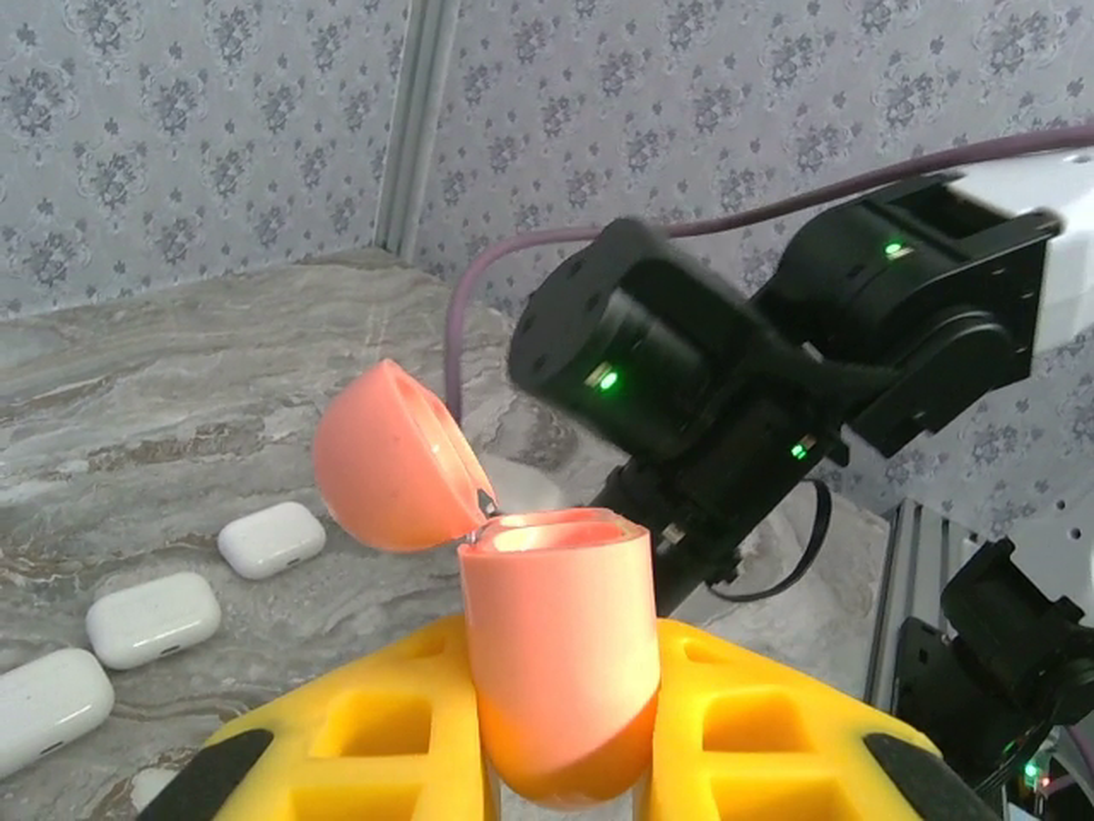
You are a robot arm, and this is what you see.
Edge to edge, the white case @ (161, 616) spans 4.1 centimeters.
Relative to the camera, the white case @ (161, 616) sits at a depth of 34.8 centimeters.
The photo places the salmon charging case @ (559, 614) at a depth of 6.4 centimeters.
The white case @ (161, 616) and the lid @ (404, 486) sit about 35.5 centimeters from each other.
